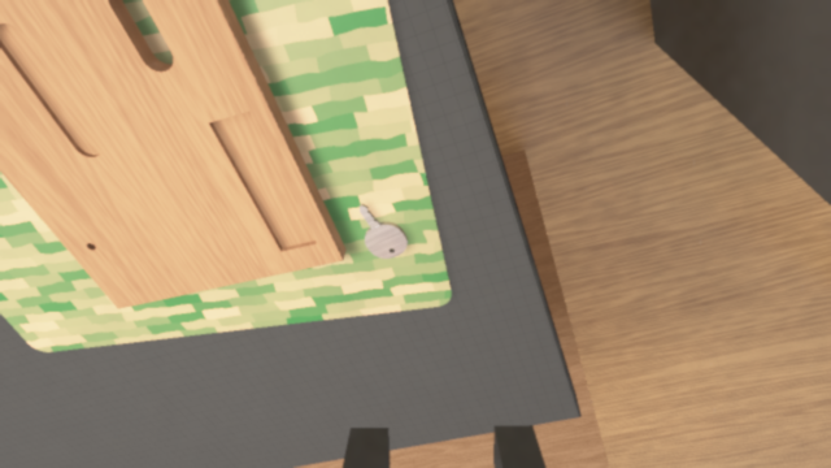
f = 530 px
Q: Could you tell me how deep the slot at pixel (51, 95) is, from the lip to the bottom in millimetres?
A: 4
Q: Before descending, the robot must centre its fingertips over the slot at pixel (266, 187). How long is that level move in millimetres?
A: 109
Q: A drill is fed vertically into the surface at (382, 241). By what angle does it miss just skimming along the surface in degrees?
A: 89
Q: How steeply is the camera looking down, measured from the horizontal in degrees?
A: 54
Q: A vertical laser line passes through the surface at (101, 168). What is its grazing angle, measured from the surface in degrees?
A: 90
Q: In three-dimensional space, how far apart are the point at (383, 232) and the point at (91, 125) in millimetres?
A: 184
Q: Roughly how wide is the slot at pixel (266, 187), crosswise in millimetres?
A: 27
